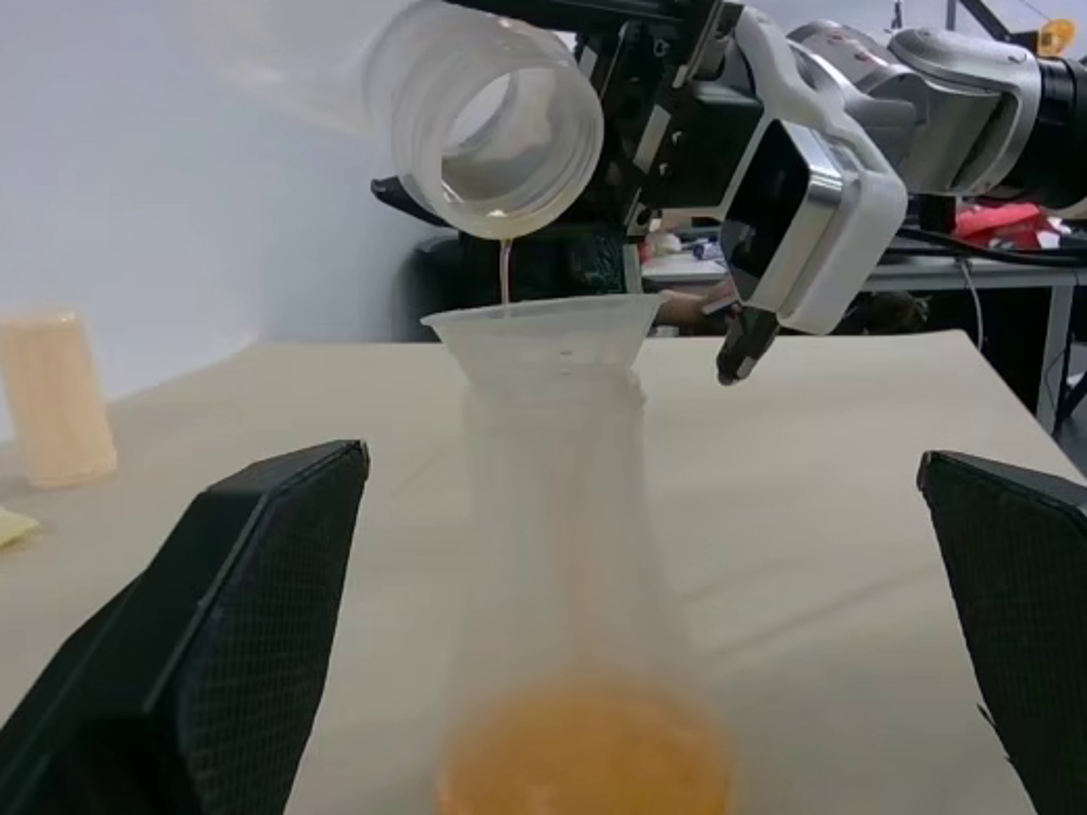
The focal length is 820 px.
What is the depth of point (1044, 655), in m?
0.07
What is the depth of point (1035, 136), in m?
0.29
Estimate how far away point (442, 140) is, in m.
0.22
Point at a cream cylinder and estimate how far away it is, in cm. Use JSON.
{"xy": [42, 355], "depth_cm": 49.7}
